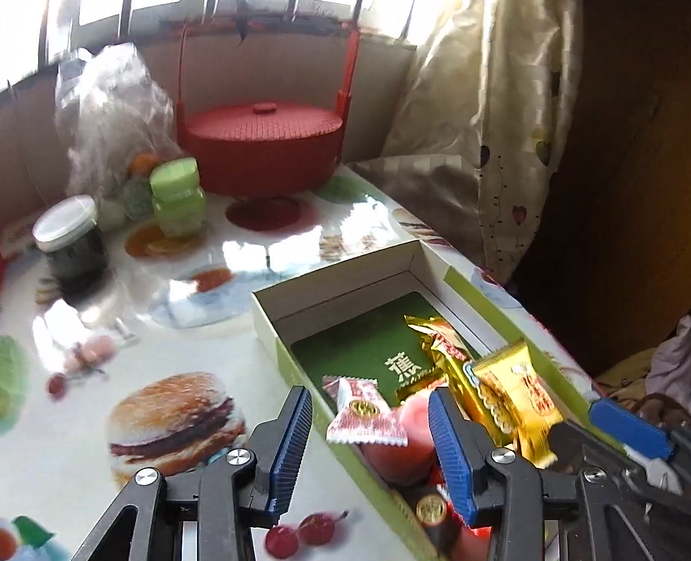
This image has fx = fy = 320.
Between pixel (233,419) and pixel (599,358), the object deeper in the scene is pixel (599,358).
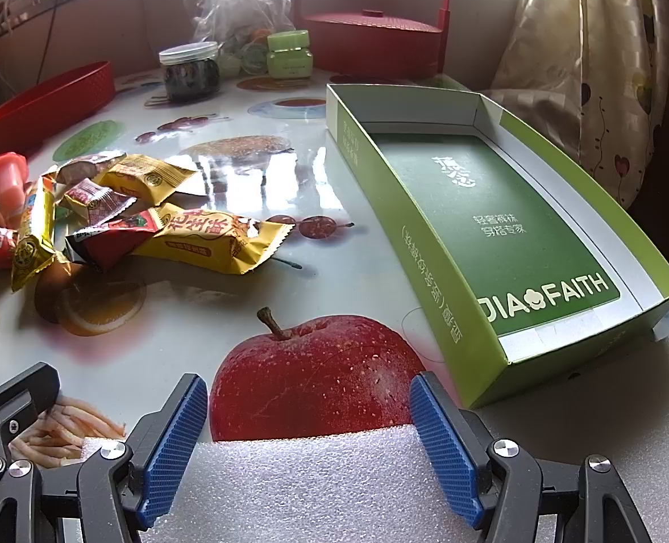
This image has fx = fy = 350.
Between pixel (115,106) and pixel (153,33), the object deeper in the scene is pixel (153,33).
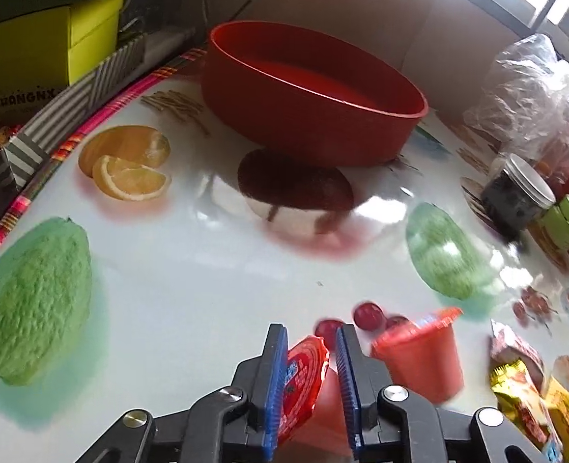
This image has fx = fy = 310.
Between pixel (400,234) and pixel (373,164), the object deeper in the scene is pixel (373,164).
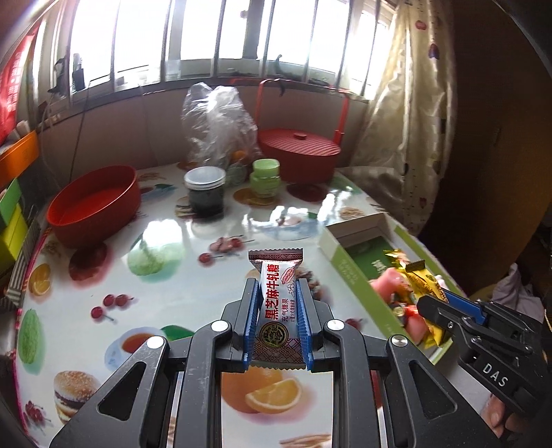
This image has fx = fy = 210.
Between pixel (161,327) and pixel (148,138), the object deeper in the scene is pixel (148,138).
